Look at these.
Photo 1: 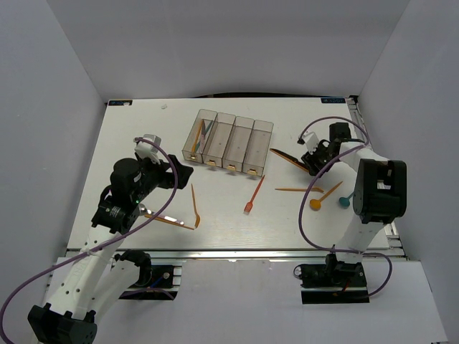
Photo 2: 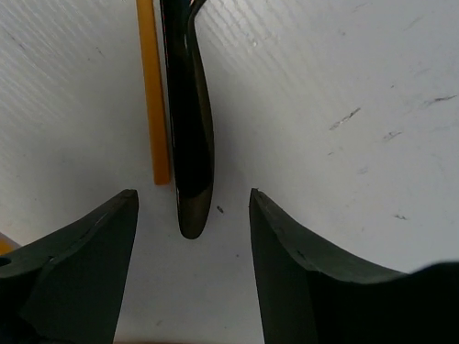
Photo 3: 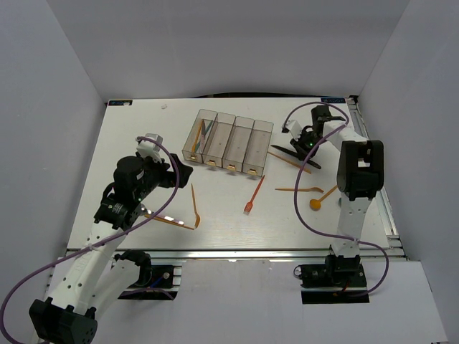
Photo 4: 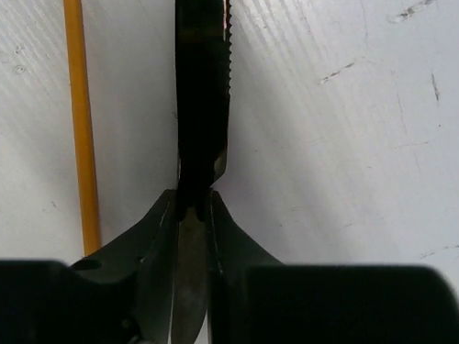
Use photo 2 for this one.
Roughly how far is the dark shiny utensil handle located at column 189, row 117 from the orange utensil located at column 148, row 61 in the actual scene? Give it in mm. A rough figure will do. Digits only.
27
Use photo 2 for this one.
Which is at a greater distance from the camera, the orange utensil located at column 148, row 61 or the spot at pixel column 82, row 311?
orange utensil located at column 148, row 61
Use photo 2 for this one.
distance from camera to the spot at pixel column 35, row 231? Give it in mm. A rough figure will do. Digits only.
157
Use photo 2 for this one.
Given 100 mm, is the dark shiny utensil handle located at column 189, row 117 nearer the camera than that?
No.
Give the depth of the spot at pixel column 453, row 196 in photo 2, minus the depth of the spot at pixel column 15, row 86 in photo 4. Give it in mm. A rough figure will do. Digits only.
64
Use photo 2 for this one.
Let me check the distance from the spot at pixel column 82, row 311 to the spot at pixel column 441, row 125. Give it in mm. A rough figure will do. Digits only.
165
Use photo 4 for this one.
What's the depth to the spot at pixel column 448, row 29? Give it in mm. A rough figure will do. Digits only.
127
